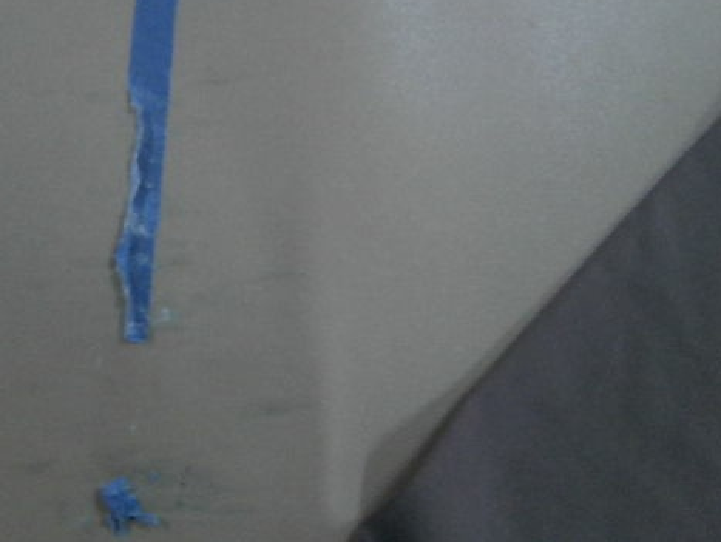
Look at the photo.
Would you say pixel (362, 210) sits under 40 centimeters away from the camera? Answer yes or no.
yes
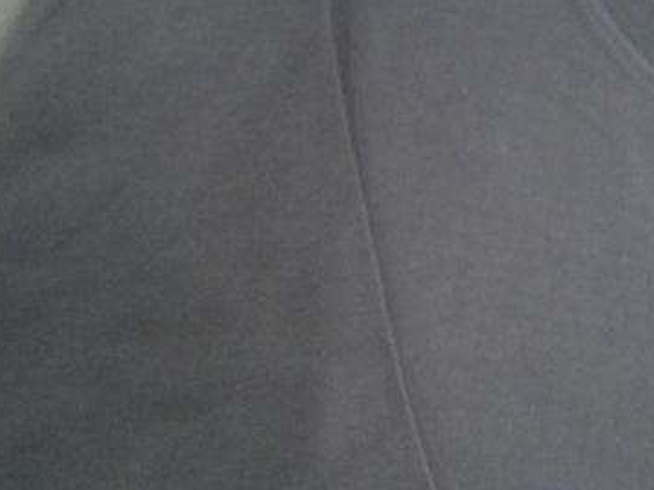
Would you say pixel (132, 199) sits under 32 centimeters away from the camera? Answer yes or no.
yes
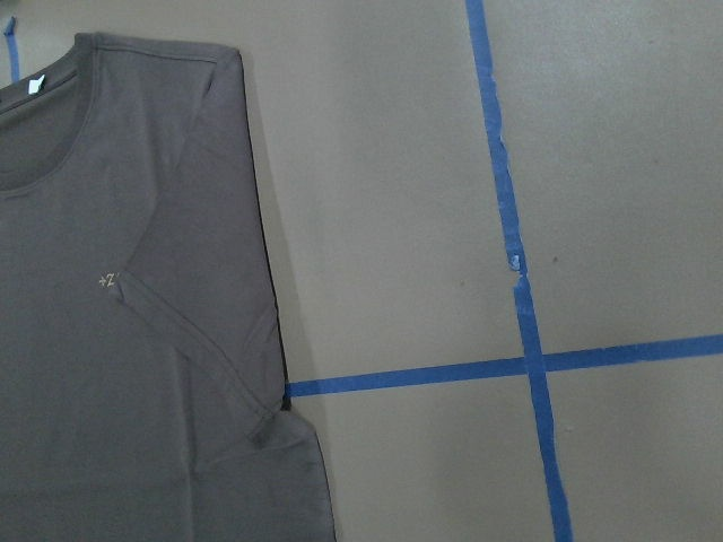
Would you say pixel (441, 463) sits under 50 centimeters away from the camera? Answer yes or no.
yes
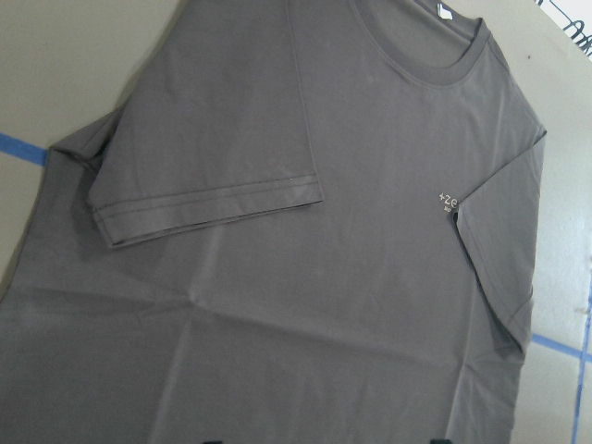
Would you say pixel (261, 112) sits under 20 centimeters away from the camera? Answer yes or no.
no
